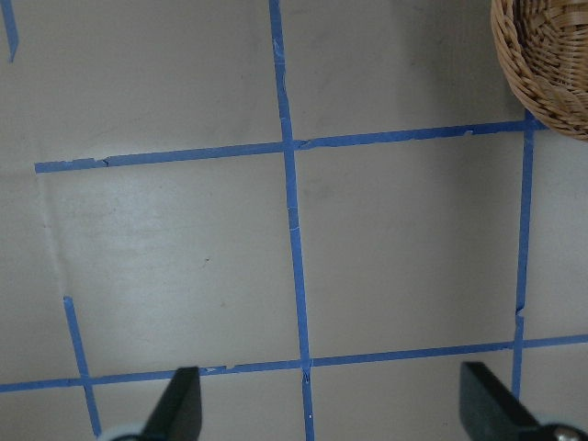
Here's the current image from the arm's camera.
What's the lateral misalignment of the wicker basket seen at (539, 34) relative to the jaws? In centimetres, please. 20.7 centimetres right
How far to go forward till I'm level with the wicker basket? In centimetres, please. 24.7 centimetres
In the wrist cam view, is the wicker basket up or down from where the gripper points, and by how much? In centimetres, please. 20.0 centimetres up
